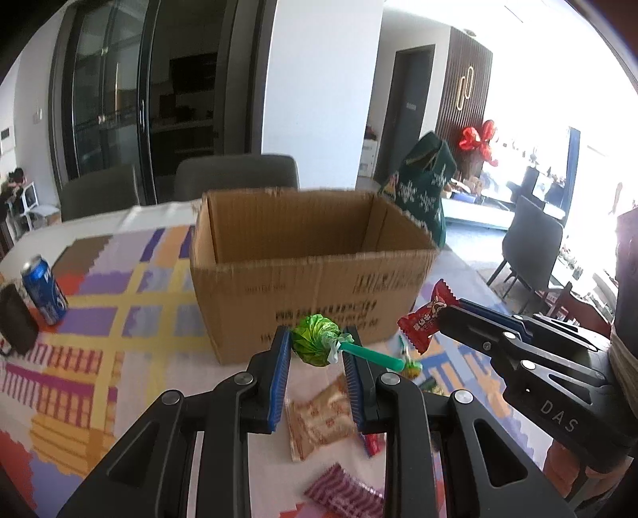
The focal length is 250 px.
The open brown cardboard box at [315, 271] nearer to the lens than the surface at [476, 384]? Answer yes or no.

yes

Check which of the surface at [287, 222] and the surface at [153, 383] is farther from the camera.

the surface at [287, 222]

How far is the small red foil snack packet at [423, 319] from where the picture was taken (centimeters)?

14.1 cm

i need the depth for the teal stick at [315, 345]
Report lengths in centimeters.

10.8 cm

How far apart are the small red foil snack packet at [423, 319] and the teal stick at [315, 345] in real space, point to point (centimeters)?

7.5 cm

